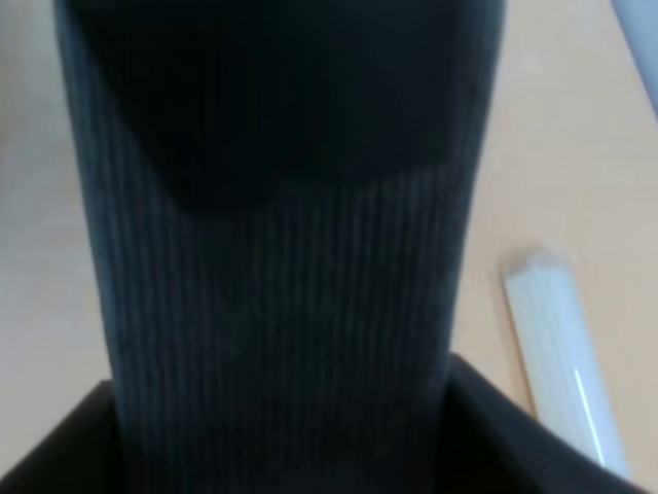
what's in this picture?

a blurry close-up of a dark ribbed object between black gripper fingers, with a pale stick-like thing lying on a light tan surface to the right.

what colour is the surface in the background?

light tan or beige

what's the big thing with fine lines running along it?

it looks like a piece of dark ribbed material, though it's too blurry to say exactly what it is.

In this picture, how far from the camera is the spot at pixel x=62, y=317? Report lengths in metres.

0.387

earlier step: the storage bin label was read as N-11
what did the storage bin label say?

the storage bin label said N-11.

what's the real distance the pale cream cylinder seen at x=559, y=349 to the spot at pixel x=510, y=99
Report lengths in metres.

0.226

